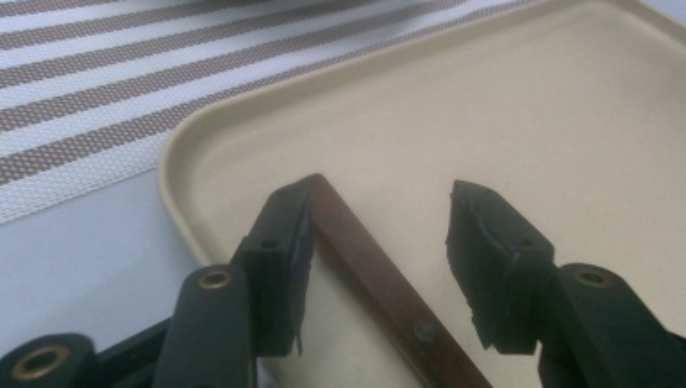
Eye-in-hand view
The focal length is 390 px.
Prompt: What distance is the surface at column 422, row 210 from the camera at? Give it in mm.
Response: about 149 millimeters

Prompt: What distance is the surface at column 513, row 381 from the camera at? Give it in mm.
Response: about 118 millimeters

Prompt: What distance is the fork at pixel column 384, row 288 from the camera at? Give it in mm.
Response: about 115 millimeters

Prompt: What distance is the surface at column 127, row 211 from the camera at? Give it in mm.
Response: about 127 millimeters

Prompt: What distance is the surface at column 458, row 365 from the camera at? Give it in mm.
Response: about 96 millimeters

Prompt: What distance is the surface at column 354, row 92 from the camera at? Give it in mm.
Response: about 180 millimeters

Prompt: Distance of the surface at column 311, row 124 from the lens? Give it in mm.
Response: about 163 millimeters

